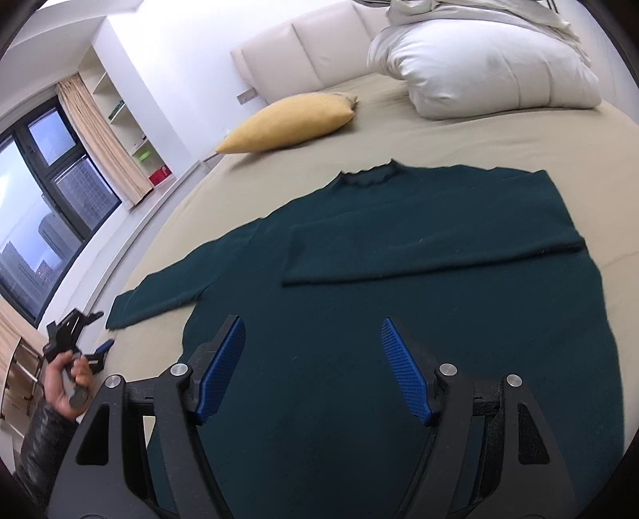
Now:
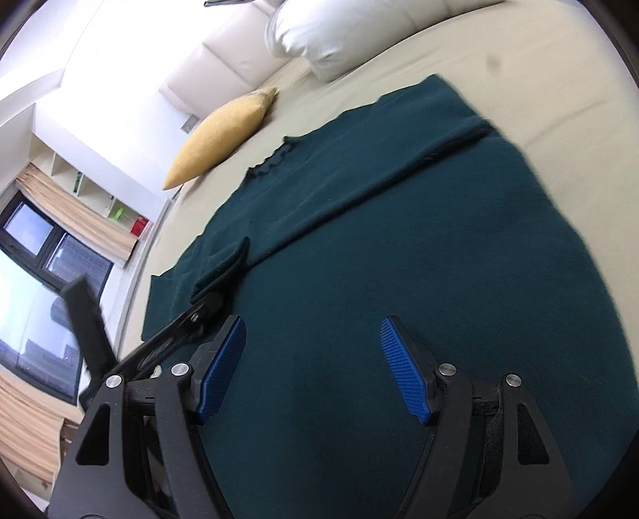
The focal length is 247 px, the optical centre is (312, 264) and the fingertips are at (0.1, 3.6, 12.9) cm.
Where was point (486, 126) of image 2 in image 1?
[582, 243]
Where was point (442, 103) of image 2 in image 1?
[552, 205]
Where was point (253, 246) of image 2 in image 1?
[351, 261]
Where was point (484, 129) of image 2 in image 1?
[580, 245]
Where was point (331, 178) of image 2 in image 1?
[447, 227]
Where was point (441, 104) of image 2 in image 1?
[551, 205]
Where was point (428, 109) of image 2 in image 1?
[542, 205]
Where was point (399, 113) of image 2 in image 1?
[517, 196]
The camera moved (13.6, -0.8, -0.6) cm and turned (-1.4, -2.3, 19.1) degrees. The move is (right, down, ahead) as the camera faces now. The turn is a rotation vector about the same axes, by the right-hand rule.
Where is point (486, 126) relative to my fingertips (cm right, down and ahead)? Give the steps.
In image 1: (582, 243)
Lens distortion: too large to triangulate
Depth by eye: about 15.6 cm
Right of the camera: about 15.9 cm
Down from the camera: about -12.6 cm
Offset = (right, down, depth) - fingertips = (15.9, -12.6, 15.6) - (0.1, 3.6, 12.9) = (15.8, -16.2, 2.7) cm
Would closing now pinch that exact spot? no
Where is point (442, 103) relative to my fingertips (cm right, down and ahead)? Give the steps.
In image 1: (552, 205)
Lens distortion: too large to triangulate
Depth by eye: about 20.0 cm
Right of the camera: about 14.3 cm
Down from the camera: about -17.7 cm
Offset = (right, down, depth) - fingertips = (14.3, -17.7, 20.0) - (0.1, 3.6, 12.9) = (14.2, -21.3, 7.1) cm
Would closing now pinch that exact spot? no
